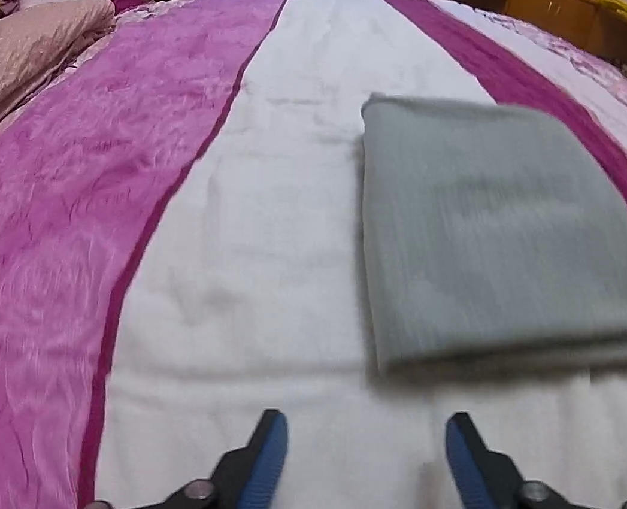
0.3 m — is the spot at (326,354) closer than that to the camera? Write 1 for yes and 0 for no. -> 1
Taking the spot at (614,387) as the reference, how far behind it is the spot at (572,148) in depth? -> Approx. 0.062 m
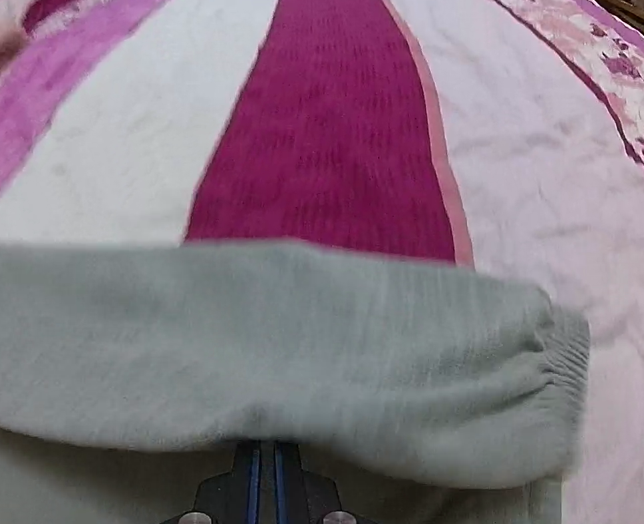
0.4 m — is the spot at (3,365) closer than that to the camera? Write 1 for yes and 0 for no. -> 1
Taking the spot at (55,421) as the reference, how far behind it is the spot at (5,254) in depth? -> Approx. 0.075 m
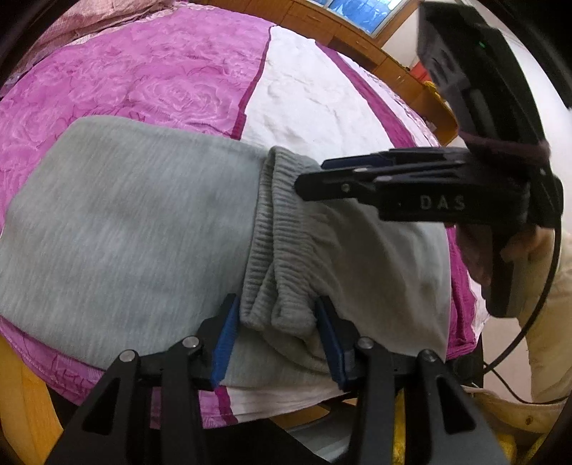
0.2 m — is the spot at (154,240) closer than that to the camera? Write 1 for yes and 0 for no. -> 1
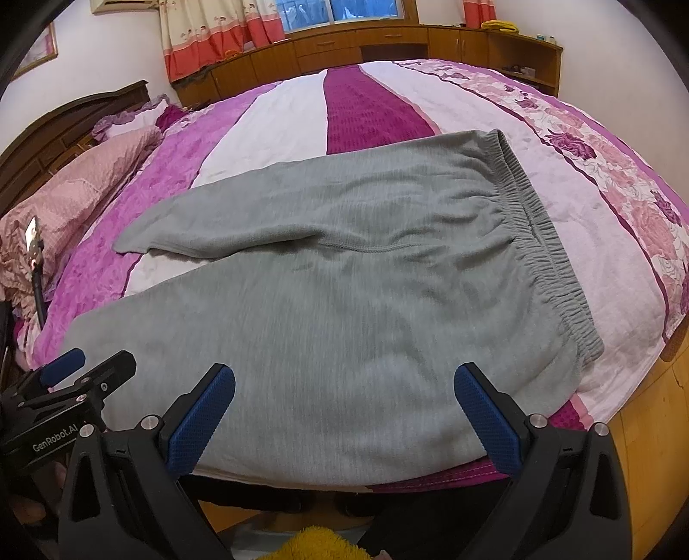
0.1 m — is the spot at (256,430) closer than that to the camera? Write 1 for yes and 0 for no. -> 0
